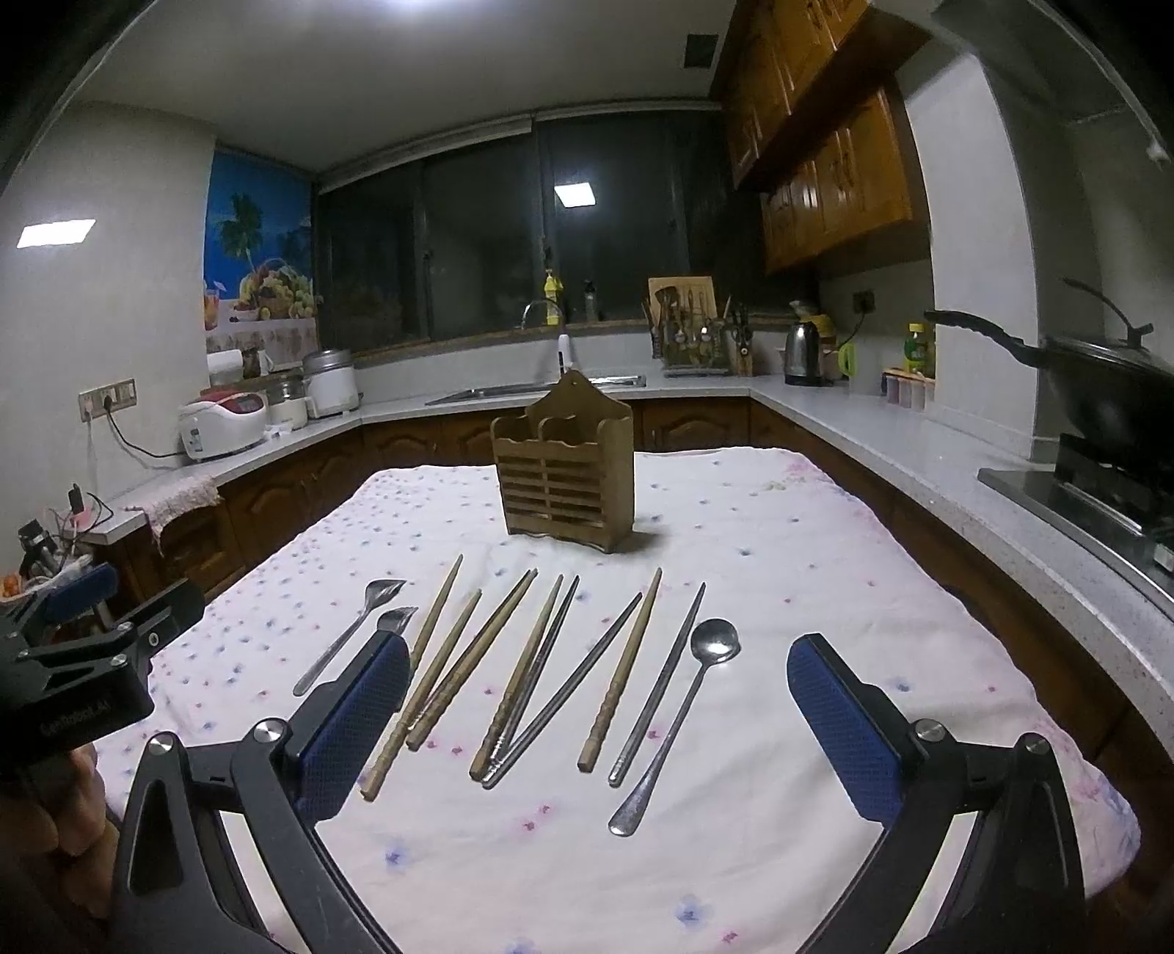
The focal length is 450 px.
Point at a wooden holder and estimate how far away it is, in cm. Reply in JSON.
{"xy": [566, 470], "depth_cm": 47.7}
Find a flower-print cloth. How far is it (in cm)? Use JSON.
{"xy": [734, 529], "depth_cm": 50.3}
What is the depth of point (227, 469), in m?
0.95
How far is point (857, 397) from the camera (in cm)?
114.4
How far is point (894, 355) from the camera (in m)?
1.29
